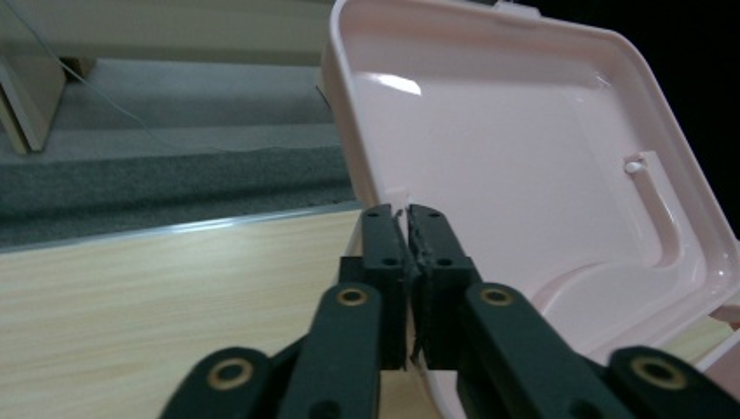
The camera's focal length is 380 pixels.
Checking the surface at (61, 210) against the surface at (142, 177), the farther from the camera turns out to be the surface at (142, 177).
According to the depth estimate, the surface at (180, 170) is 1.329 meters from the camera.
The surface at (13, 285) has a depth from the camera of 0.255 meters.
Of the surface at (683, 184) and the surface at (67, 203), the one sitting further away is the surface at (67, 203).
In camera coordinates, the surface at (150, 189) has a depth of 1.227 meters.
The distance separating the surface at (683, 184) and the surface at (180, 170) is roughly 1.393 meters.
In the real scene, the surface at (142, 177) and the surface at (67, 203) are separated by 0.219 meters, point to point.
